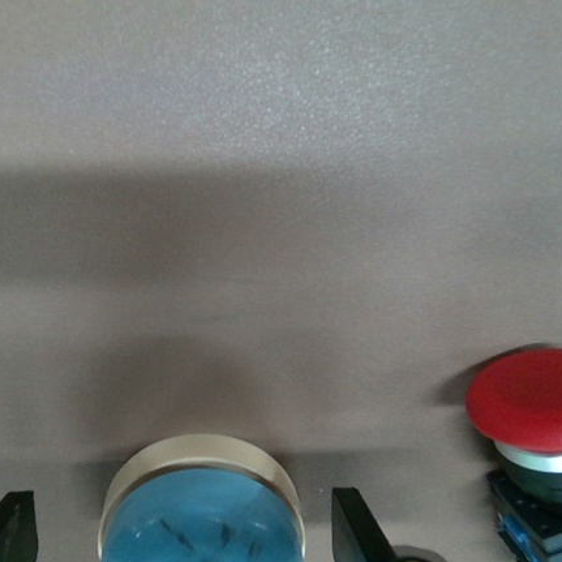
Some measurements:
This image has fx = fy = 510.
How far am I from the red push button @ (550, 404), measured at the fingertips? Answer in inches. 4
